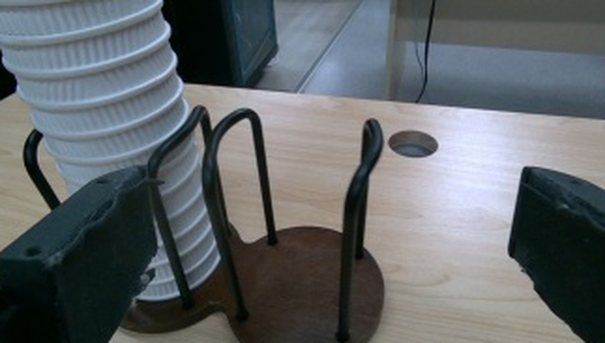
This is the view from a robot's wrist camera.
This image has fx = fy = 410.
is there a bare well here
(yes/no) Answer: Yes.
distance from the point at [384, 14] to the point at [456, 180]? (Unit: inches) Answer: 106
